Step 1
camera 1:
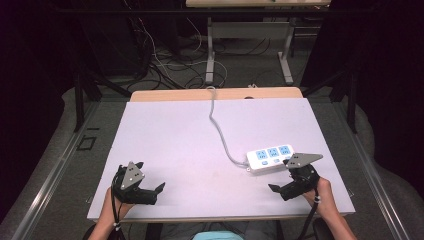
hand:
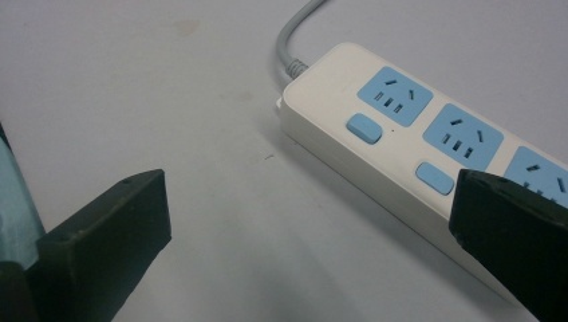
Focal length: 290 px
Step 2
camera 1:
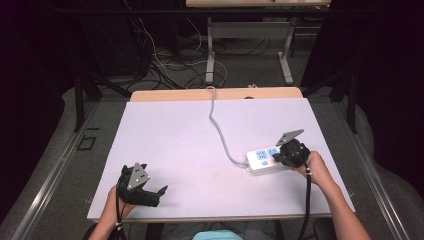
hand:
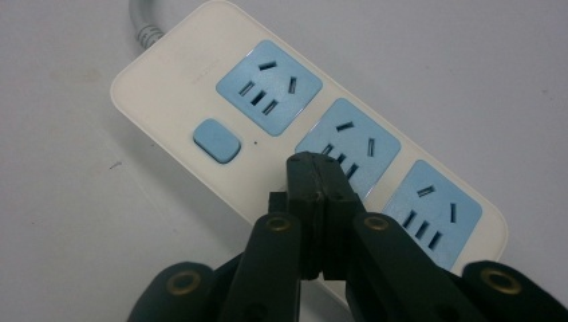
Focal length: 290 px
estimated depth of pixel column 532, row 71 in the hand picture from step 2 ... 0.18 m
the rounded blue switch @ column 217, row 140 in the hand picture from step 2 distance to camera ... 0.11 m
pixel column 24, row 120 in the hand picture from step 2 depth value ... 0.14 m
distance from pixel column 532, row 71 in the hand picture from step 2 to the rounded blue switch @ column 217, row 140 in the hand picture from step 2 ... 0.20 m
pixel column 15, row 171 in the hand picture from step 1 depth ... 0.17 m
